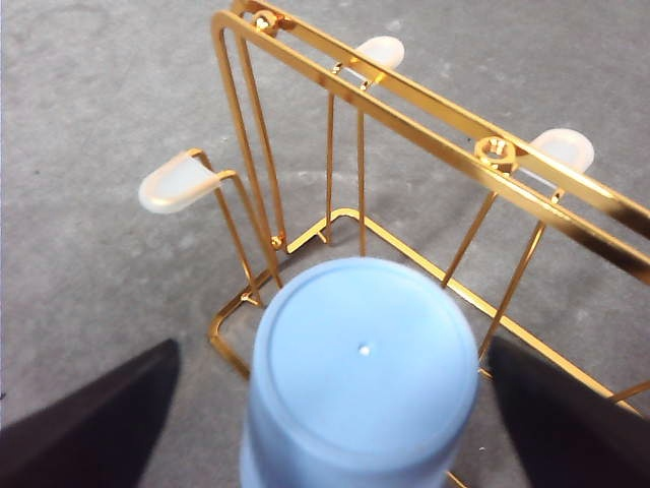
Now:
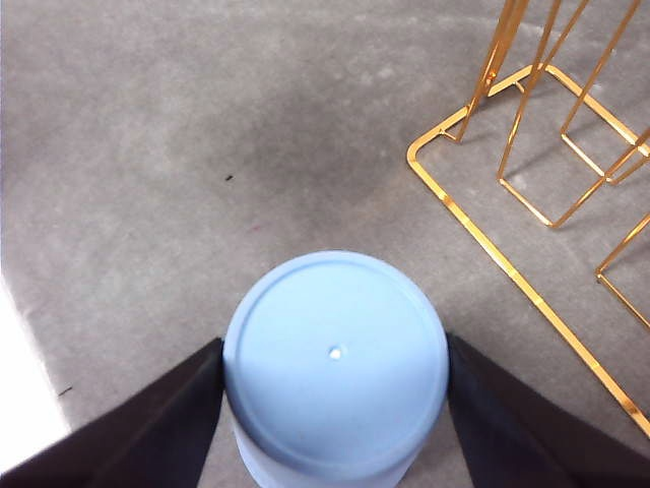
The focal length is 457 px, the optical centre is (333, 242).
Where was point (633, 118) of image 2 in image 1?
[436, 251]
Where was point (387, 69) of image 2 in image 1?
[189, 238]
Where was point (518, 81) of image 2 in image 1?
[320, 231]
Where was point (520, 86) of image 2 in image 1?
[322, 236]
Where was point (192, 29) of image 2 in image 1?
out of view
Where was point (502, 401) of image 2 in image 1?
on the gripper
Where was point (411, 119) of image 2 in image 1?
[214, 288]
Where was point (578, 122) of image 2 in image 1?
hidden
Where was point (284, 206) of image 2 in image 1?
hidden
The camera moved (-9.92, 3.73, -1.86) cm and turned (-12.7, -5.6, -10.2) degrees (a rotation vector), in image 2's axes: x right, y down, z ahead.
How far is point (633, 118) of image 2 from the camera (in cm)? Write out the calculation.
Match in image 1: (436, 251)
Lens distortion: small
Corrected for the turn = (436, 251) rotated by (12.7, 5.6, 10.2) degrees = (492, 171)
Parallax in x = 492 - 633 = -141 px
Pixels from centre = 492 - 333 = 159 px
Depth = (focal length * move right - pixels from centre * move ahead) / parallax = (457 * (-9.92) - 159 * (-1.86)) / (-141) = (-4533.44 - (-295.74)) / (-141) = -4237.7 / (-141) = 30.1 cm
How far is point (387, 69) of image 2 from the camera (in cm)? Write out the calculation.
Match in image 1: (189, 238)
Lens distortion: small
Corrected for the turn = (189, 238) rotated by (12.7, 5.6, 10.2) degrees = (245, 115)
Parallax in x = 245 - 387 = -142 px
Pixels from centre = 245 - 333 = -88 px
Depth = (focal length * move right - pixels from centre * move ahead) / parallax = (457 * (-9.92) - (-88) * (-1.86)) / (-142) = (-4533.44 - 163.68) / (-142) = -4697.12 / (-142) = 33.1 cm
